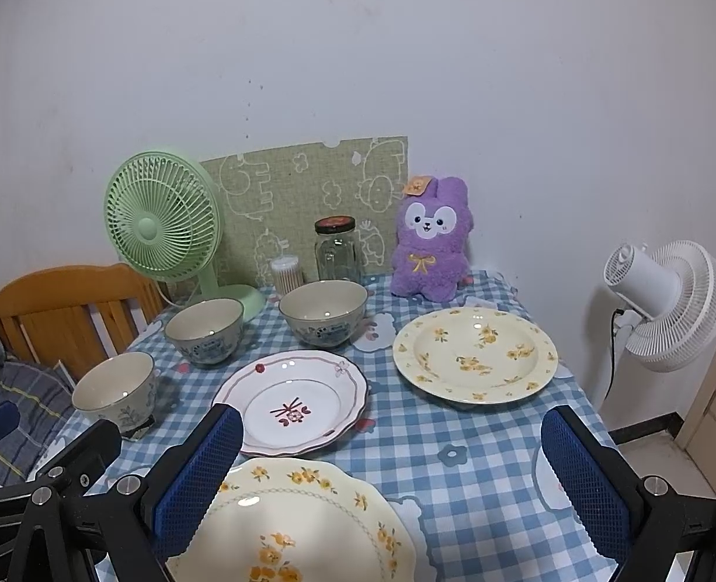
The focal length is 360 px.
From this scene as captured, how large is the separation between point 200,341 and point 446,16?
0.68 m

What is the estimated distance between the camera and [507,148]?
0.61 metres

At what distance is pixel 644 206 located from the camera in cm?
63.0

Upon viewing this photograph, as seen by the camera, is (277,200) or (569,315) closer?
(277,200)

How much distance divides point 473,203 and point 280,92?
1.410 feet

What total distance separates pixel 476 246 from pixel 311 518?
1.950 feet

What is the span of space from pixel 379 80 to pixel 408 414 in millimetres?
558

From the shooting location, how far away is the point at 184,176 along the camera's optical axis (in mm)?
454

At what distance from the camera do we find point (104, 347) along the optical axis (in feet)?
2.74

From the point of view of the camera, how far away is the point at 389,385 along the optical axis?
0.43 metres

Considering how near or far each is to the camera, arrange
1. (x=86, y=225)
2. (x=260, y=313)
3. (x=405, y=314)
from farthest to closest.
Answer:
(x=86, y=225) > (x=260, y=313) > (x=405, y=314)

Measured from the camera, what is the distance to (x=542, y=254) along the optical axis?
698 millimetres

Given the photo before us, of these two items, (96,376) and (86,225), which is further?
(86,225)

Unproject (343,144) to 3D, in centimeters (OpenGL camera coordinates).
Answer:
(-3.1, 27.2, -63.0)

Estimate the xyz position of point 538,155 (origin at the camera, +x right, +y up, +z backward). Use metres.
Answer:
(0.352, 0.275, -0.614)

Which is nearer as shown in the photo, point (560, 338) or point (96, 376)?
point (96, 376)

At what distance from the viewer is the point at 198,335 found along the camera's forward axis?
20.58 inches

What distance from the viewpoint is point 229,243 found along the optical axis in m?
0.71

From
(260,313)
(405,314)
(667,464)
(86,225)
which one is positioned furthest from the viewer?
(667,464)

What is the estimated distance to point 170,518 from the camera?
0.06 metres

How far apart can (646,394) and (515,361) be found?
3.027ft

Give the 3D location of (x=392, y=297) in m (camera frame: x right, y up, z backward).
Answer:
(0.061, -0.011, -0.646)

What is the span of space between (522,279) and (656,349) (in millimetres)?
331
